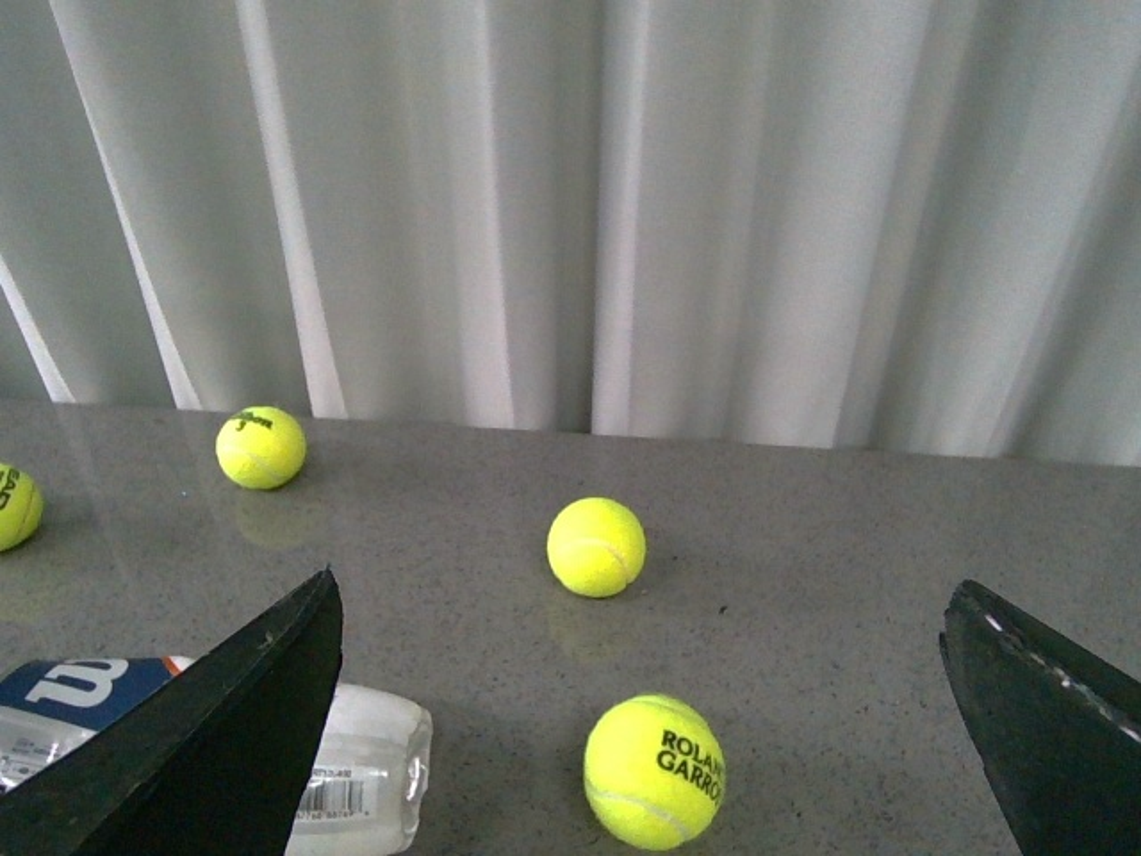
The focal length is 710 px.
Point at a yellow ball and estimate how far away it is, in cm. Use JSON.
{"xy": [655, 762], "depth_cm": 31.9}
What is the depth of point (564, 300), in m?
0.652
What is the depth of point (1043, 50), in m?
0.503
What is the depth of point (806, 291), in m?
0.609
